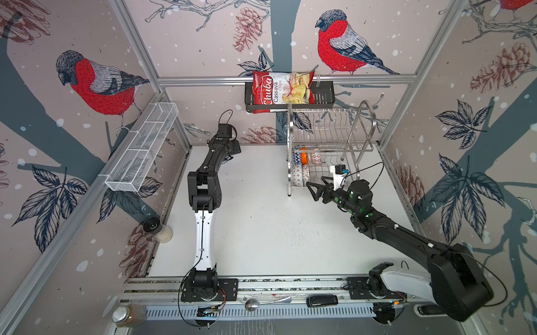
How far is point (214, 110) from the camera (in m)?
1.120
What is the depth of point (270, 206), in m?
0.967
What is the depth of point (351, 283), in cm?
75.2
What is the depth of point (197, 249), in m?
0.657
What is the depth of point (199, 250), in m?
0.653
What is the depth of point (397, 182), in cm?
112.3
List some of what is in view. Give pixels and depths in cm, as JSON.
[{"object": "orange plastic bowl", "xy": [304, 159], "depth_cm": 101.3}, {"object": "black remote device", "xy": [320, 300], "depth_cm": 68.3}]
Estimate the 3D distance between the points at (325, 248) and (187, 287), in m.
0.552
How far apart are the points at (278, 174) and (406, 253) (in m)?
0.698
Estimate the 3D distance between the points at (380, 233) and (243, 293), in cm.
52.6
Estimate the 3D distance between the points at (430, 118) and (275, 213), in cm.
80.7
